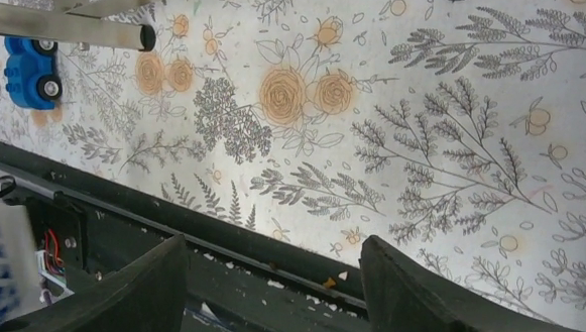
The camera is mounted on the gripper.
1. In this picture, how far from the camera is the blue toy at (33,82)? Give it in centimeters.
Approximately 45.2cm.
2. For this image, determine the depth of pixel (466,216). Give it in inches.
It's about 10.0in away.
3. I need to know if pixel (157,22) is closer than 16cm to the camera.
no
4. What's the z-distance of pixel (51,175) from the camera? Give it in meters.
Roughly 0.542m.
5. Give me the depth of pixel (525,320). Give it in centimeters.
7.7cm or so.
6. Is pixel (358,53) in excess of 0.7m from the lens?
no
